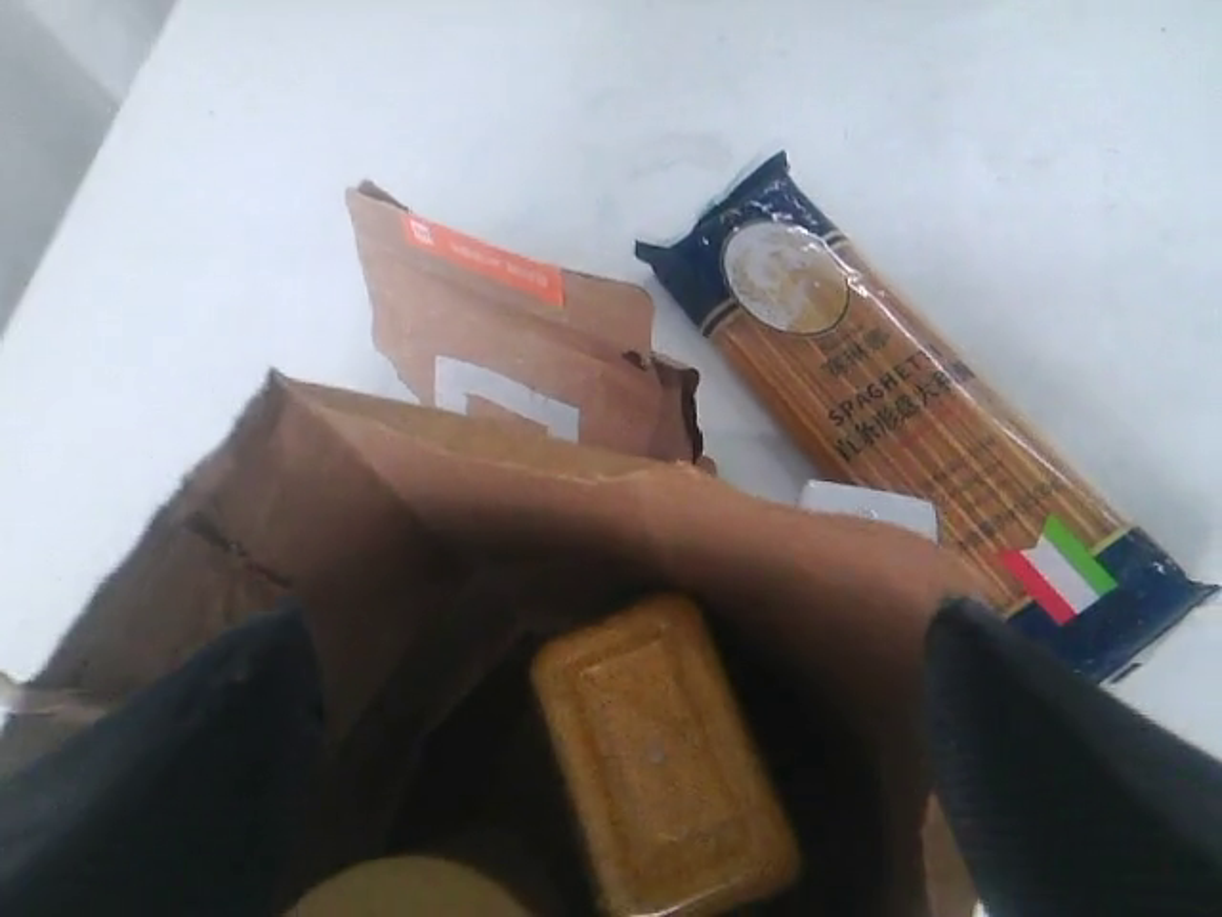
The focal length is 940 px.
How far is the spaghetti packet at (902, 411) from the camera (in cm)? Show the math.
Actual size ≈ 27.8 cm
Opposite edges: (705, 213), (1143, 653)
Size in pixels = √((1143 - 705)² + (653 - 213)²) = 621 px
Distance from the camera = focal length × actual size / size in pixels = 940 × 27.8 / 621 = 42.1 cm
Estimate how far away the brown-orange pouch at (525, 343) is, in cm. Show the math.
Actual size ≈ 13.4 cm
Opposite edges: (365, 282), (694, 407)
Size in pixels = √((694 - 365)² + (407 - 282)²) = 352 px
Distance from the camera = focal length × actual size / size in pixels = 940 × 13.4 / 352 = 35.8 cm
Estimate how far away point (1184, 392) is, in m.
0.429
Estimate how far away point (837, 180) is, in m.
0.517
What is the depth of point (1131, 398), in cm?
43.3
